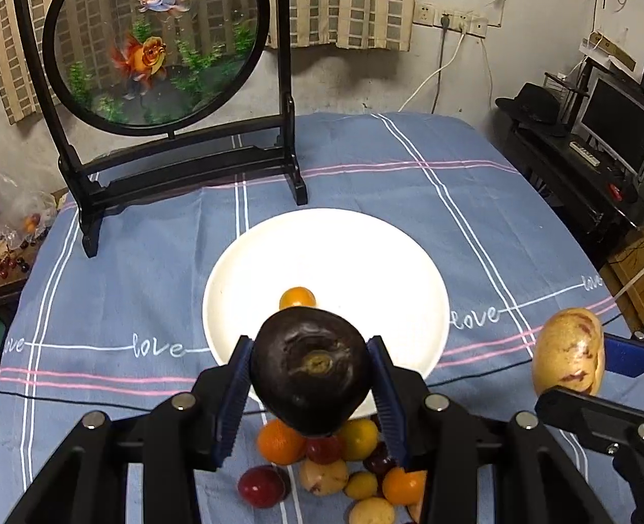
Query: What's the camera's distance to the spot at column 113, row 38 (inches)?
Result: about 9.5 in
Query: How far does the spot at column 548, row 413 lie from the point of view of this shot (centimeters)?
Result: about 8.5 cm
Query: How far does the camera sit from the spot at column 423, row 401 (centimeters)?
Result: about 7.8 cm
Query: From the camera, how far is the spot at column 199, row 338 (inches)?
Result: about 12.1 in
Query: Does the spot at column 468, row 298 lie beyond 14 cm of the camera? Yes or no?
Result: yes
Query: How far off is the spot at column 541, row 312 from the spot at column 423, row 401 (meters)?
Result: about 0.360 m
